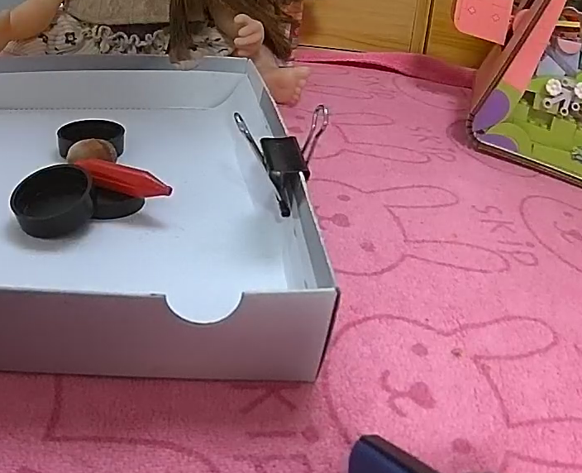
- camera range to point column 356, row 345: 20.4 cm.
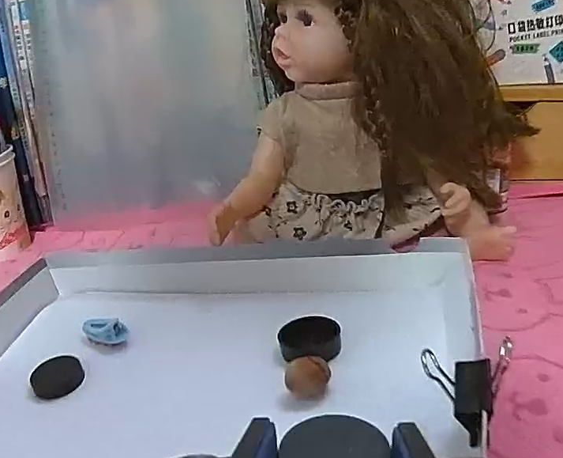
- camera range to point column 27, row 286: 39.6 cm.
